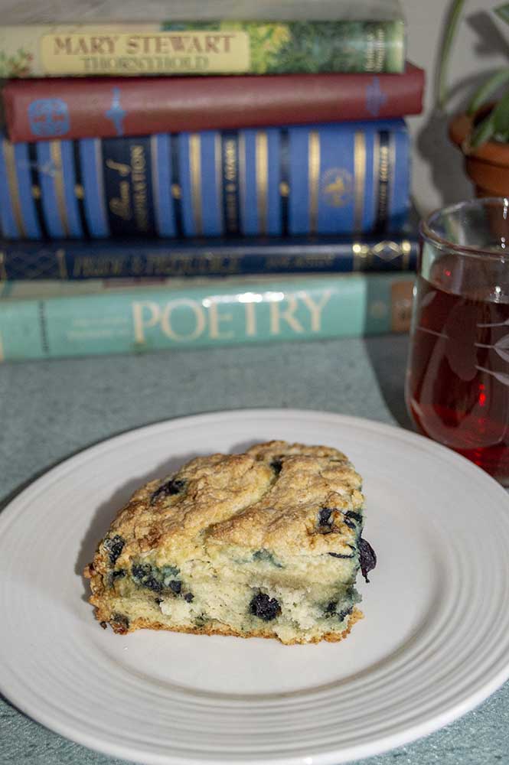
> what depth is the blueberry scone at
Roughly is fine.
The estimated depth of the blueberry scone from the camera is 49 centimetres.
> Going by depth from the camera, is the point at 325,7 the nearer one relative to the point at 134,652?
Nope
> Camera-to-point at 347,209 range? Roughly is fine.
Seen from the camera, the point at 347,209 lies at a depth of 72 centimetres.
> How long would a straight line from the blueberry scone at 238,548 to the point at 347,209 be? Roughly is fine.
As the crow flies, the blueberry scone at 238,548 to the point at 347,209 is 29 centimetres.
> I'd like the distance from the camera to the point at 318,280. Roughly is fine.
From where the picture was taken, the point at 318,280 is about 71 centimetres away.
